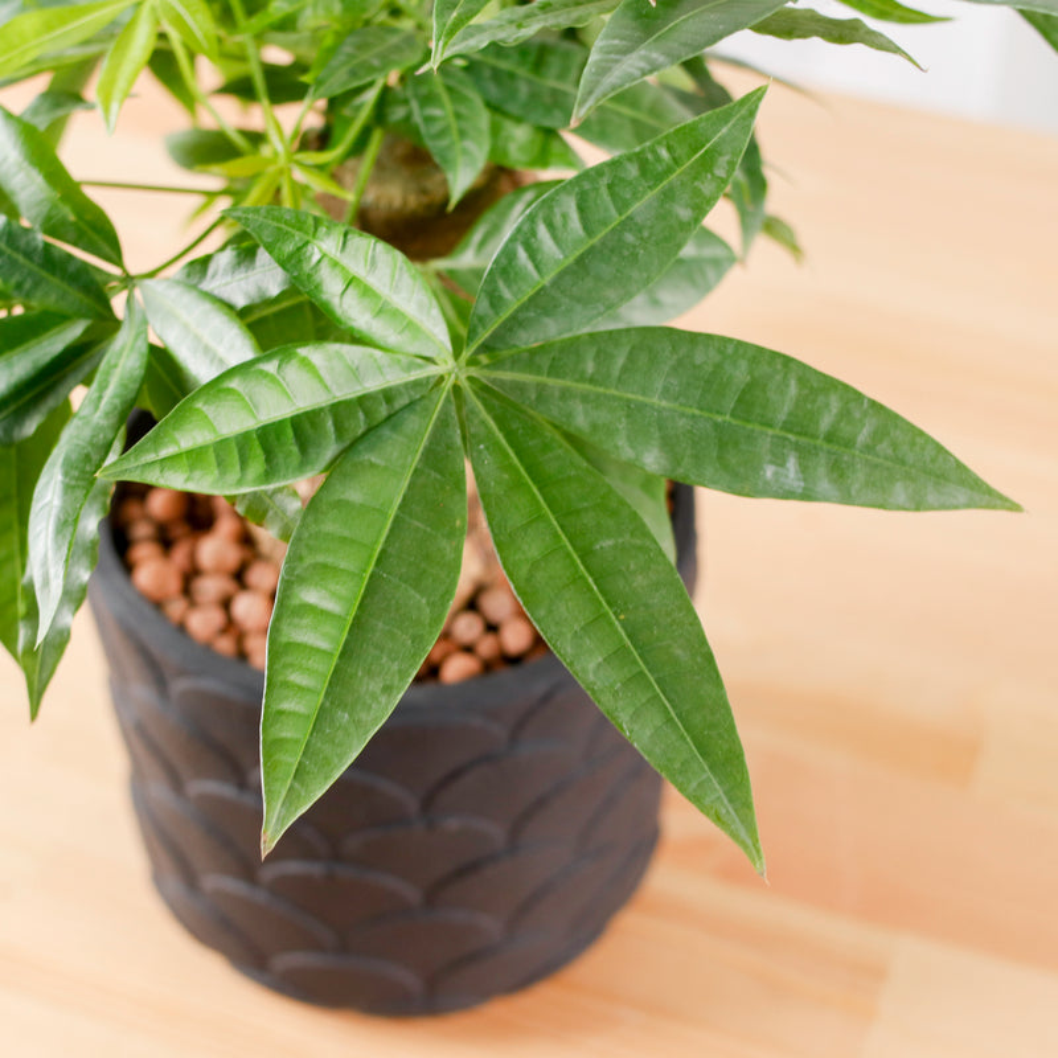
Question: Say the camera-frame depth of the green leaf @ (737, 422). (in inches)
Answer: The green leaf @ (737, 422) sits about 16.3 in away.

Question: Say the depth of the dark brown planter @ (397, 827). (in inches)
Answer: The dark brown planter @ (397, 827) sits about 21.9 in away.

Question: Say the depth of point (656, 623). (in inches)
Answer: Point (656, 623) sits about 16.2 in away.

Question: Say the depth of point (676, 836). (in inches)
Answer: Point (676, 836) sits about 27.3 in away.

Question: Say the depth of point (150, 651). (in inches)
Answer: Point (150, 651) sits about 21.2 in away.

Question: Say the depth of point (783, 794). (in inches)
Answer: Point (783, 794) sits about 27.5 in away.

